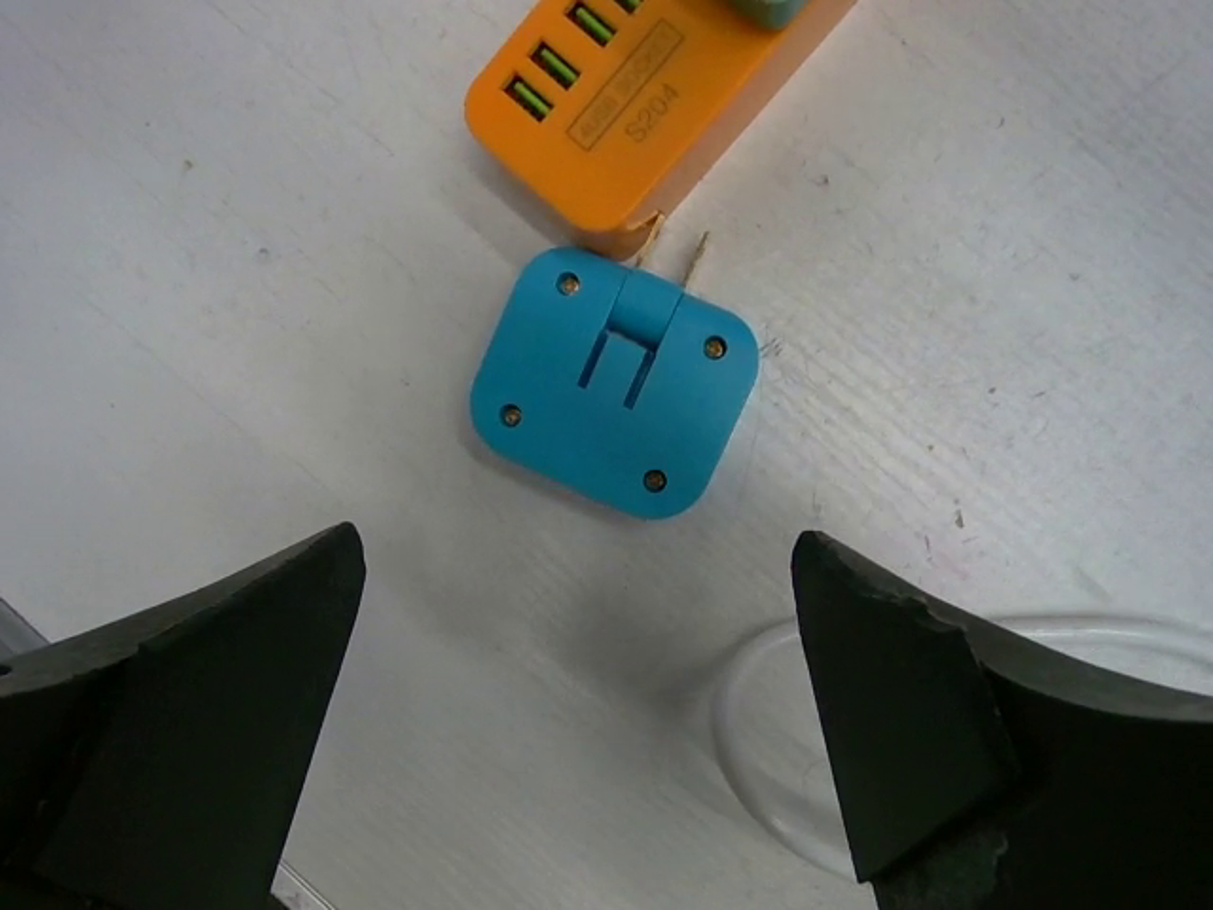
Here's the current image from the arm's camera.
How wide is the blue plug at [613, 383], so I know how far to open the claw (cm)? 6.4 cm.
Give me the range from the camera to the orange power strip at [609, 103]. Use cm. 16.7 cm.
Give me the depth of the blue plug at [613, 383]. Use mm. 184 mm.
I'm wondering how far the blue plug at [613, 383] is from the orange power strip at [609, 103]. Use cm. 6.4 cm.
